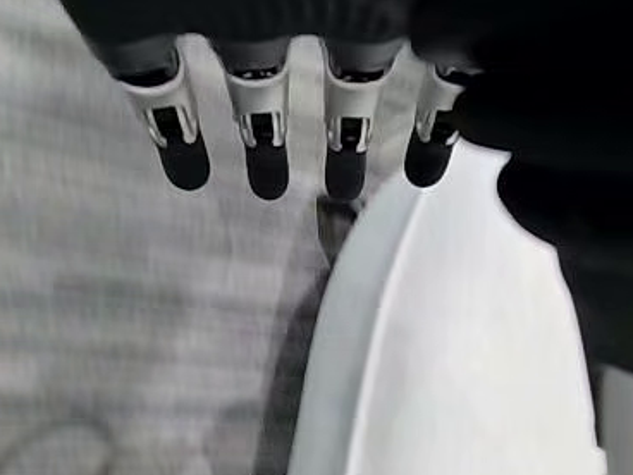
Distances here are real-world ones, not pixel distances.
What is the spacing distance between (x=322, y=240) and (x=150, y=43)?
60.0 cm

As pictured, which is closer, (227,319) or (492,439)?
(492,439)

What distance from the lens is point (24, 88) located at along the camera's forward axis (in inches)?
23.91

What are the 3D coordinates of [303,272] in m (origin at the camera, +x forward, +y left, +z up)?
(0.691, 0.016, -0.046)

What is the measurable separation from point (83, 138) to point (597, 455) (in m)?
0.57

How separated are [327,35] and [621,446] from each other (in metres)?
0.08

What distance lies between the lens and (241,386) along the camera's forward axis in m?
0.63

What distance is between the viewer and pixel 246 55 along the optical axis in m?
0.15

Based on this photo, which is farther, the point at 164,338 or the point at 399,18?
the point at 164,338

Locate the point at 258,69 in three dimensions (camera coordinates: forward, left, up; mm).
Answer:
(163, 16, 47)

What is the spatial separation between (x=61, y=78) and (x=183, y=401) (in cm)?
37.6

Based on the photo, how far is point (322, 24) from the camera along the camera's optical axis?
0.09m

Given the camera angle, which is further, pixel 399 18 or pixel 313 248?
pixel 313 248

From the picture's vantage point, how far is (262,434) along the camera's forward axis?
2.079ft

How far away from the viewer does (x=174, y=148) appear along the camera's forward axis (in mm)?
175

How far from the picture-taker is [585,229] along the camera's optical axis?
66 millimetres

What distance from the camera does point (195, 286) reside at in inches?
24.85

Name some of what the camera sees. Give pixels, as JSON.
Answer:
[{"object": "sofa", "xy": [372, 351]}]
